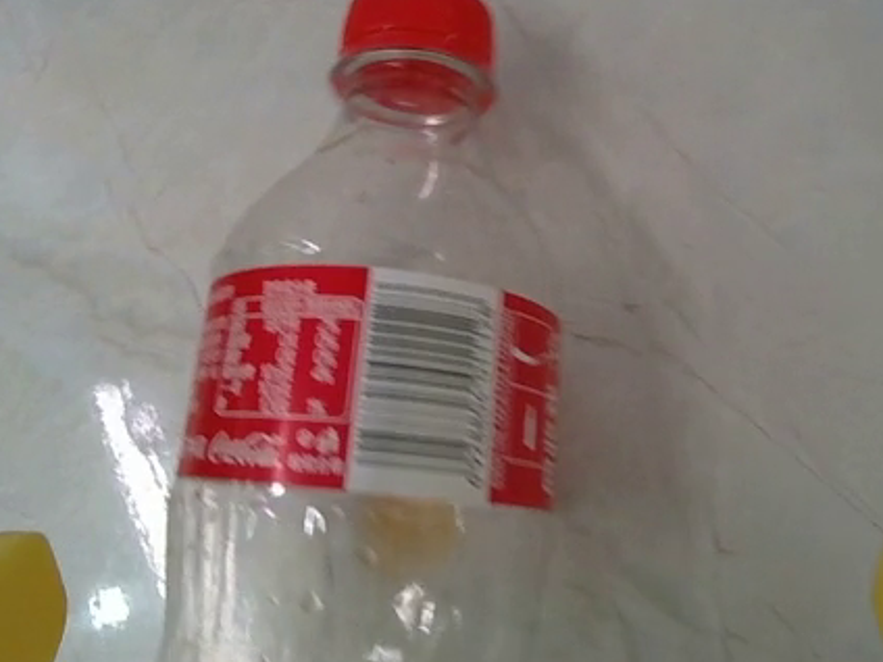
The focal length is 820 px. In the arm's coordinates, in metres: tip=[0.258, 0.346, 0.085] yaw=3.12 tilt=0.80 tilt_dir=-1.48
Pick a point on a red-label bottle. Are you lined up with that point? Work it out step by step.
Red-label bottle: at (369, 386)
Where the gripper would land if lowered straight down: (495, 565)
Gap right in the picture ≈ -0.015 m
Gap up in the picture ≈ 0.024 m
Picture right, in the arm's axes = (cos(yaw), sin(yaw)) = (cos(3.12), sin(3.12)) = (-1.000, 0.022)
Picture up, in the arm's axes = (-sin(yaw), cos(yaw)) = (-0.022, -1.000)
Move = gap right × picture right + gap up × picture up = -0.015 × (-1.000, 0.022) + 0.024 × (-0.022, -1.000) = (0.014, -0.024) m
New position = tip + move = (0.258, 0.346) + (0.014, -0.024) = (0.272, 0.322) m
Distance to move = √(0.014² + (-0.024)²) = 0.028 m
Lined up (within 0.02 m)? 0.028 ≥ 0.02, so no
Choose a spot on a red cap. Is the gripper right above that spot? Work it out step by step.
Red cap: at (415, 15)
Where the gripper would land if lowered straight down: (495, 565)
Gap right in the picture ≈ -0.011 m
Gap up in the picture ≈ 0.094 m
Picture right, in the arm's axes = (cos(yaw), sin(yaw)) = (cos(3.12), sin(3.12)) = (-1.000, 0.022)
Picture up, in the arm's axes = (-sin(yaw), cos(yaw)) = (-0.022, -1.000)
Move = gap right × picture right + gap up × picture up = -0.011 × (-1.000, 0.022) + 0.094 × (-0.022, -1.000) = (0.009, -0.094) m
New position = tip + move = (0.258, 0.346) + (0.009, -0.094) = (0.267, 0.252) m
Distance to move = √(0.009² + (-0.094)²) = 0.094 m
Lined up (within 0.02 m)? 0.094 ≥ 0.02, so no
